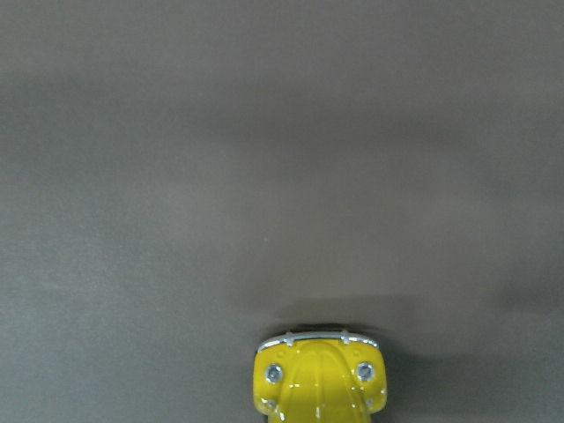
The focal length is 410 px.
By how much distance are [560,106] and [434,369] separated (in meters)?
0.11

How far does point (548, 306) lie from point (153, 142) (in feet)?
0.49

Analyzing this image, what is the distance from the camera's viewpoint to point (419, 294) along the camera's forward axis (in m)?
0.15

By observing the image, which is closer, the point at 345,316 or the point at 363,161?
the point at 363,161

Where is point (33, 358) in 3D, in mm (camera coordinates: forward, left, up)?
(165, 100, -59)

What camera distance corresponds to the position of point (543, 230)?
0.429 feet

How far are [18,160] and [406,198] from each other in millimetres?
114

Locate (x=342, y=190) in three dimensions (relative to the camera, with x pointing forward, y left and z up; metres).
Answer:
(0.123, -0.018, 0.007)

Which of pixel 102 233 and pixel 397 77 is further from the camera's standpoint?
pixel 102 233

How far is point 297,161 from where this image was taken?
11.8cm

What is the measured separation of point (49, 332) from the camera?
0.513 feet

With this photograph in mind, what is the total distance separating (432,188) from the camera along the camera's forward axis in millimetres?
122

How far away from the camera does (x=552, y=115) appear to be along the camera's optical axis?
0.11m

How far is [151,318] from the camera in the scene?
0.500 ft

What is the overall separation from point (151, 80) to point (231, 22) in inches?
1.01

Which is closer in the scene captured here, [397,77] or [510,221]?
[397,77]

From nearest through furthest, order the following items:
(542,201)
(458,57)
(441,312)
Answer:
1. (458,57)
2. (542,201)
3. (441,312)

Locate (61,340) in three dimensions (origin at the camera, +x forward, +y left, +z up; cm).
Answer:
(15.9, 8.6, -5.0)

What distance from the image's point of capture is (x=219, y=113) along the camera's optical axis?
0.11 m

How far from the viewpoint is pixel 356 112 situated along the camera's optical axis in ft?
0.36

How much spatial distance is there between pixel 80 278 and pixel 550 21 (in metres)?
0.16

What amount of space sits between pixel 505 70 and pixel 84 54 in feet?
0.35

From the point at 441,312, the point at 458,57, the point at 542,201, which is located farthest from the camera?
the point at 441,312
